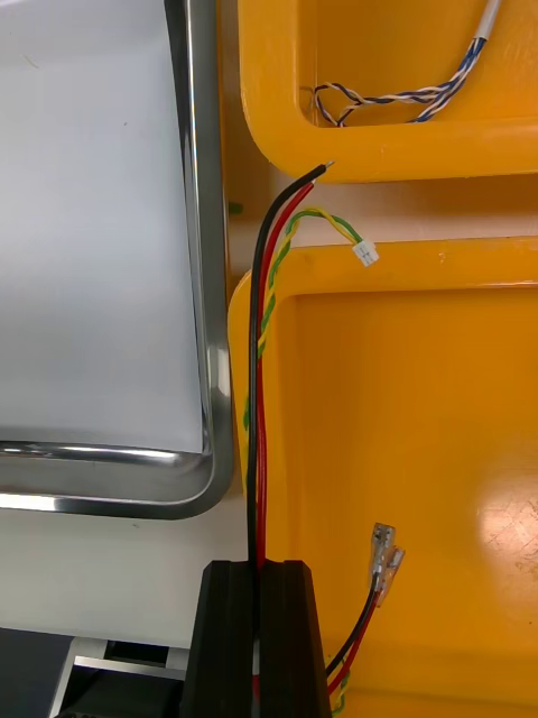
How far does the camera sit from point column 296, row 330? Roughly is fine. ~214 mm.
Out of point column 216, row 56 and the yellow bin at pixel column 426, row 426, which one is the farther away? The yellow bin at pixel column 426, row 426.
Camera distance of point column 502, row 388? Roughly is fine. ~211 mm.
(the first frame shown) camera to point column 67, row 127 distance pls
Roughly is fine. ~197 mm.
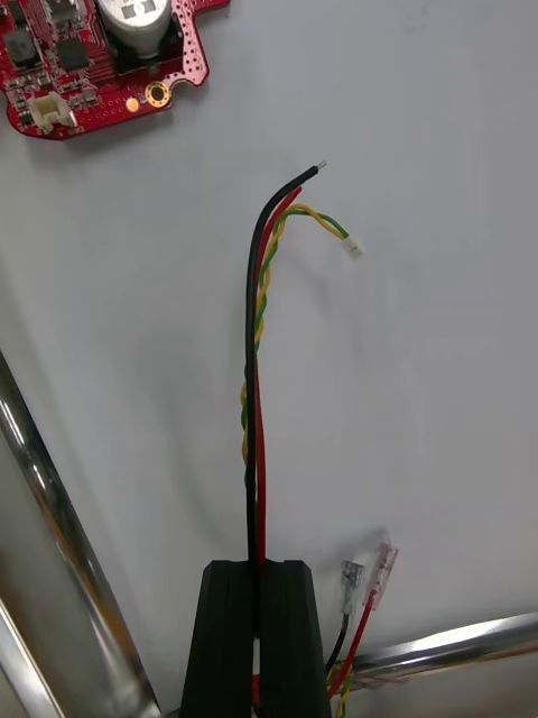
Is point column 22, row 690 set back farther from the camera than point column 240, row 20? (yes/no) Yes.
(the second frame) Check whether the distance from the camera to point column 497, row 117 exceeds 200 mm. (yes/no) No.
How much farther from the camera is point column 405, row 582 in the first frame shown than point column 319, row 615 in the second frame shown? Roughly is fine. 83 mm.
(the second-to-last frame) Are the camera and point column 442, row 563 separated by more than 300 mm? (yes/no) No.
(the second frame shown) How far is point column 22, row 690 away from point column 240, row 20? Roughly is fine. ~204 mm.
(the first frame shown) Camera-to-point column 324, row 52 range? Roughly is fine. ~176 mm.
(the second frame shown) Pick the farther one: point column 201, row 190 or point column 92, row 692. Point column 92, row 692.
